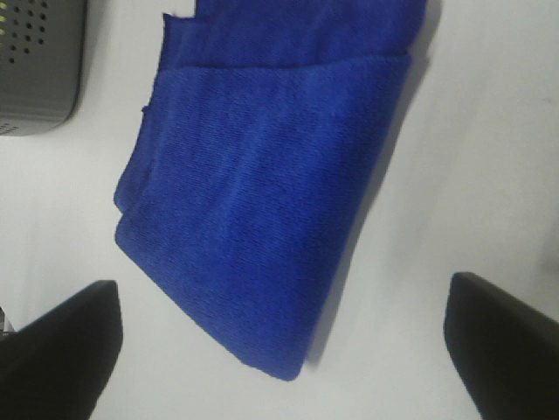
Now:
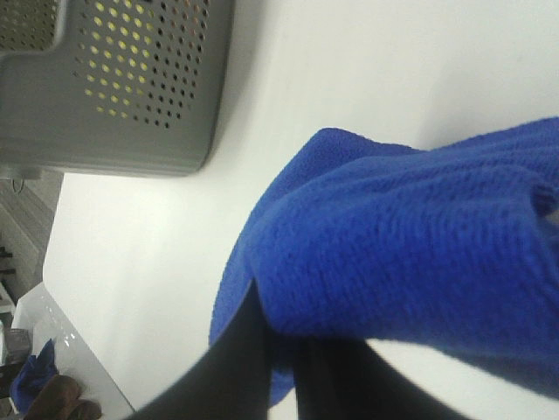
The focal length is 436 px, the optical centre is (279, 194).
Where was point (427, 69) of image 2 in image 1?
out of view
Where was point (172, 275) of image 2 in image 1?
[40, 211]
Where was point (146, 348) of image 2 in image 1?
[31, 296]
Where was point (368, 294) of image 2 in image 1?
moved
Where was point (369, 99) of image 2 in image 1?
out of view
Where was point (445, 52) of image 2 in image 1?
out of view
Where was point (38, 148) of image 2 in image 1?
out of view
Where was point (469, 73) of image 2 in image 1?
out of view
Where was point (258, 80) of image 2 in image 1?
out of view
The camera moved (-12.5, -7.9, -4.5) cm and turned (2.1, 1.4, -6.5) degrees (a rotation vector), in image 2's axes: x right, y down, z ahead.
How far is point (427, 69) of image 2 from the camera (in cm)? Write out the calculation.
Same point in image 1: out of view, so can't triangulate
Estimated depth ~ 26.7 cm
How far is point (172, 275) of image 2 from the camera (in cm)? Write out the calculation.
Same point in image 1: (40, 211)
Lens distortion: small
Corrected for the turn = (40, 211) rotated by (-2.1, -1.4, 6.5) degrees = (24, 199)
Shift in x = 24 - 172 = -148 px
Pixels from centre = 24 - 279 = -255 px
Depth = (focal length * move right - pixels from centre * move ahead) / shift = (436 * (-12.5) - (-255) * (-4.5)) / (-148) = (-5450 - 1147.5) / (-148) = -6597.5 / (-148) = 44.6 cm
